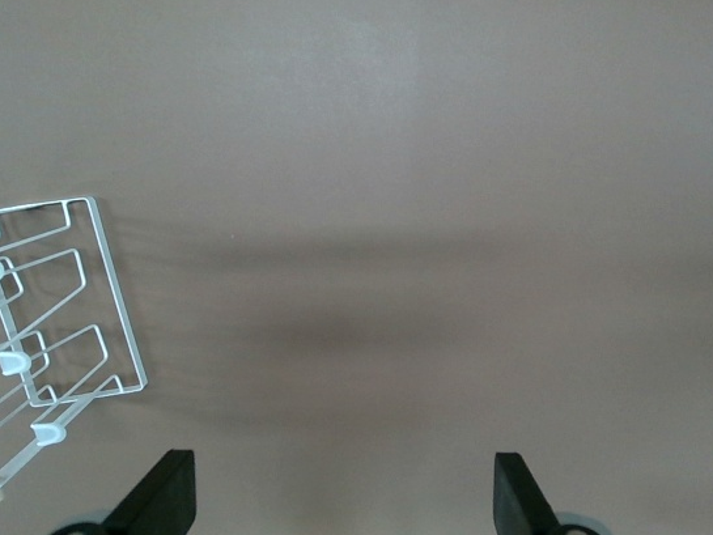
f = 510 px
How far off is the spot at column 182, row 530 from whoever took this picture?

14.1 cm

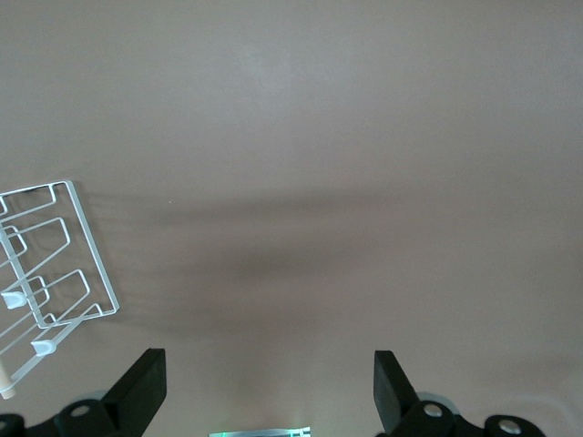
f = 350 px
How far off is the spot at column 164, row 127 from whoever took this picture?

51.9 cm

